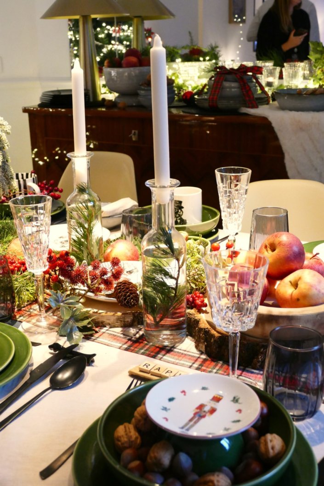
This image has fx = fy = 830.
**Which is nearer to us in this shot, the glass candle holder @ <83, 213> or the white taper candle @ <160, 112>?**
white taper candle

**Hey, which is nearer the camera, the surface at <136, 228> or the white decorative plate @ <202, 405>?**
white decorative plate @ <202, 405>

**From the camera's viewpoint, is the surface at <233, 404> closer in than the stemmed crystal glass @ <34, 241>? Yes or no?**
yes

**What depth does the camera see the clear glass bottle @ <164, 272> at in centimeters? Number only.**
132

